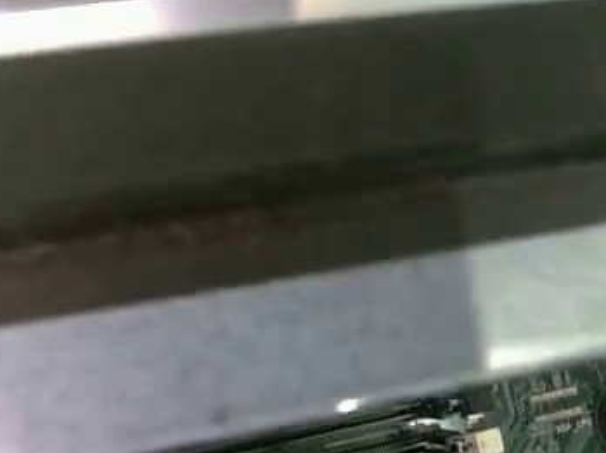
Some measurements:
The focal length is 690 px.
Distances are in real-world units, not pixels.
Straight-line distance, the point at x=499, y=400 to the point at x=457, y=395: 2.3 cm.
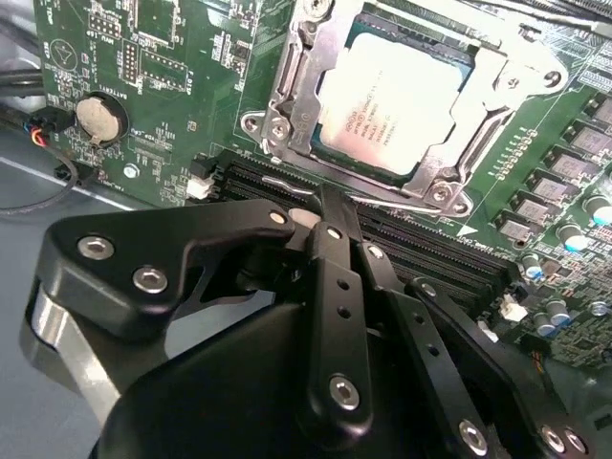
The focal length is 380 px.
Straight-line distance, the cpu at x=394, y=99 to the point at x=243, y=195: 7.8 cm.
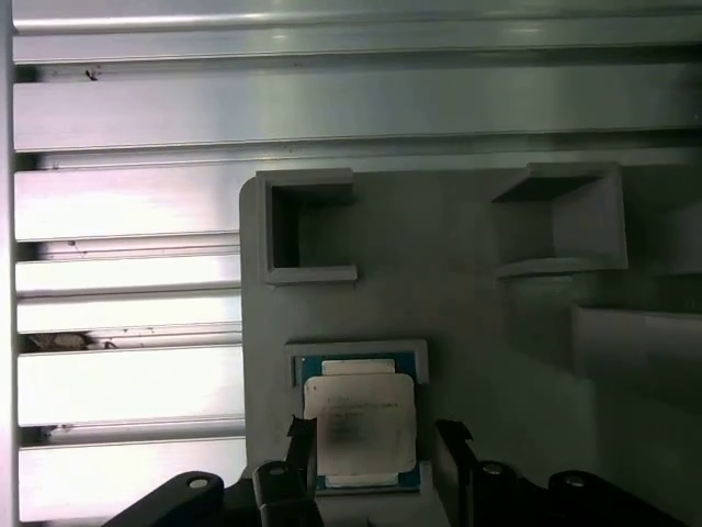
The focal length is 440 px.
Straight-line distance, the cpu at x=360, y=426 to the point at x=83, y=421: 12.1 cm.
